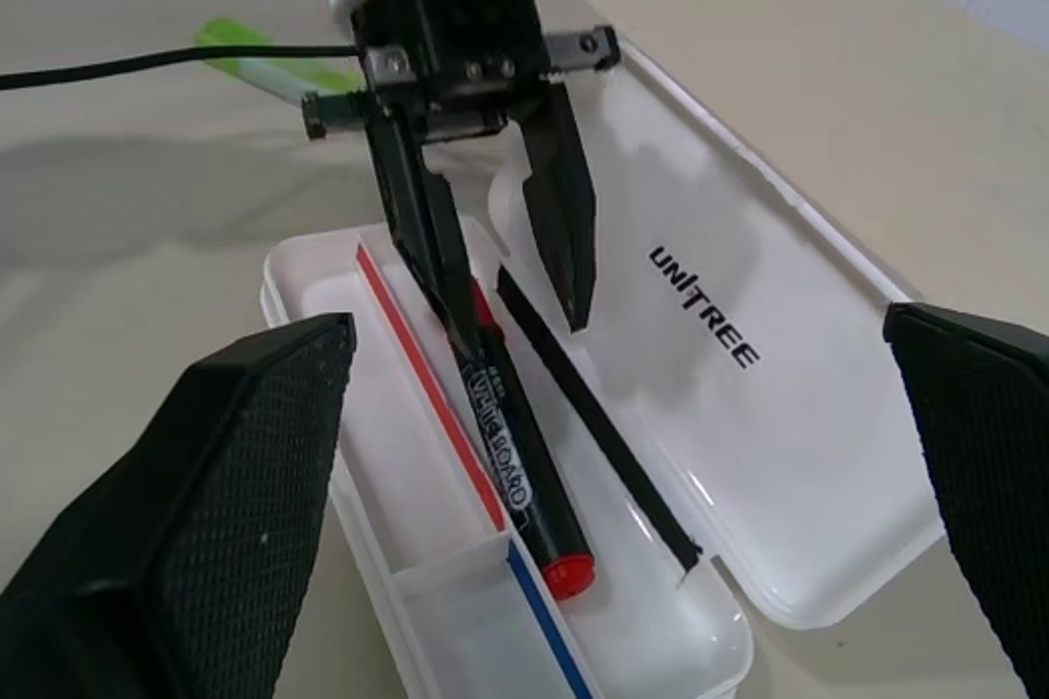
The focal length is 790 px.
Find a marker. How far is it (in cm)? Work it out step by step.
Location: (513, 445)
Endpoints: (480, 456), (540, 432)
Span in the image = √((540 - 480)² + (456 - 432)²) = 65 px
True span ≈ 2.0 cm
Distance from the camera = focal length · true span / span in the image = 790 · 2.0 / 65 = 24.3 cm
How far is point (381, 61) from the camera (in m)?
0.208
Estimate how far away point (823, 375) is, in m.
0.235
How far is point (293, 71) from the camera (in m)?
0.396
